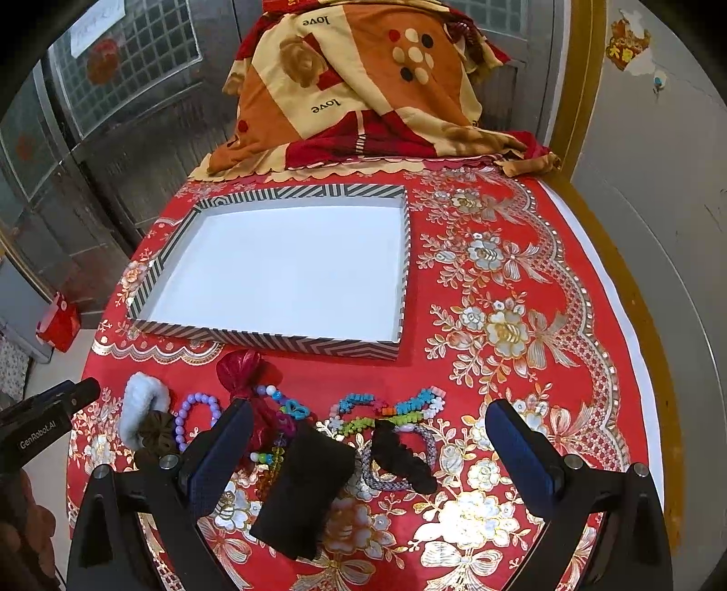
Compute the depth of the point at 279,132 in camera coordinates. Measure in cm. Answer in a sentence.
That's 45.3cm.
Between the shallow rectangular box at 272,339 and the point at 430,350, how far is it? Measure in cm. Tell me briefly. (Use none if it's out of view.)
~14.2cm
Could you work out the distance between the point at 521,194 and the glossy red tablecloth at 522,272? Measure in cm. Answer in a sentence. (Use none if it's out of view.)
They're about 19.4cm apart.
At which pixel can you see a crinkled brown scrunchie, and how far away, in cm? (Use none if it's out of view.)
156,431, 19.9cm
